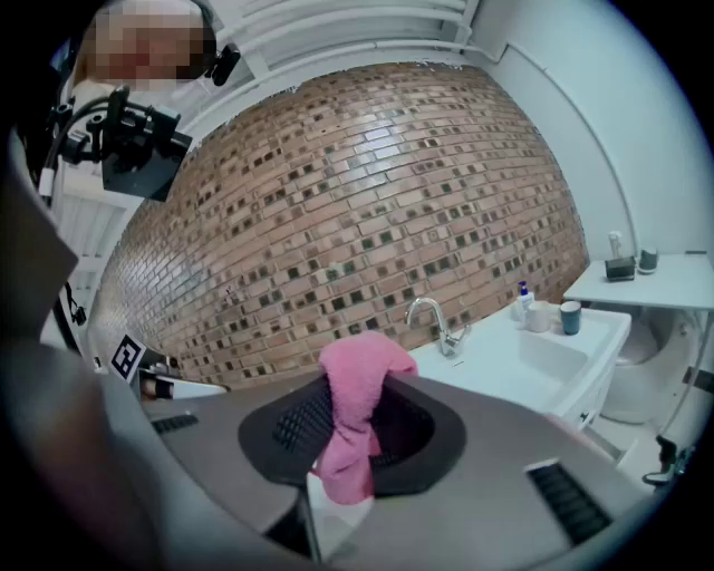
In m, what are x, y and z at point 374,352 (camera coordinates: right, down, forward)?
(0.010, 0.040, 0.093)

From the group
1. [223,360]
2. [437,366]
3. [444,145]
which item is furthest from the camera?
[223,360]

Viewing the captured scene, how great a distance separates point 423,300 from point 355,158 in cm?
66.1

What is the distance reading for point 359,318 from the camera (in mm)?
664

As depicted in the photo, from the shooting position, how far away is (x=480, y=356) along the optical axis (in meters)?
0.51

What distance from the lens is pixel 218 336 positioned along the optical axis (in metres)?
0.70

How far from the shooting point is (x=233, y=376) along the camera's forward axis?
0.70 metres

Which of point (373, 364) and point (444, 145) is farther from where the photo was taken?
point (444, 145)

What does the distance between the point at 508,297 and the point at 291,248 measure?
1008 mm

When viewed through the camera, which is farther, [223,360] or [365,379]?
[223,360]

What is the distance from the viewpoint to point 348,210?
0.65 m

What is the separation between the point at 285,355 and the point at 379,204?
766 mm

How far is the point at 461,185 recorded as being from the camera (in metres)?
0.62

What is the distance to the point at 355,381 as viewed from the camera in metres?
0.08

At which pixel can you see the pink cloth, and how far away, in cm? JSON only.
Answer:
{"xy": [357, 374], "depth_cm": 8.4}

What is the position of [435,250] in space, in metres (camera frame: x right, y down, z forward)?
(0.319, -0.135, 0.641)

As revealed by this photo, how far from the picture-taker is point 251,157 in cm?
66.3

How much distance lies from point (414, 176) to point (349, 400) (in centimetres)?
80.3
